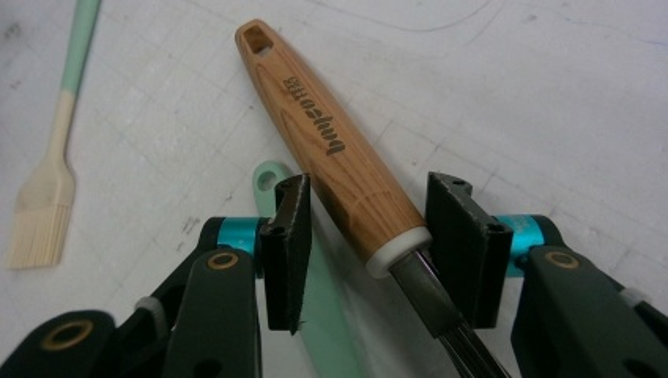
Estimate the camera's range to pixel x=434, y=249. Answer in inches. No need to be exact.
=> 3 inches
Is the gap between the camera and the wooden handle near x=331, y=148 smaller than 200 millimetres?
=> Yes
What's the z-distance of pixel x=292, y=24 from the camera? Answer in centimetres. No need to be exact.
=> 15 centimetres
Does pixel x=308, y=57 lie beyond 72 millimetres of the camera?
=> Yes
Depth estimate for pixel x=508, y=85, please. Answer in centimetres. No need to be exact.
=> 11 centimetres
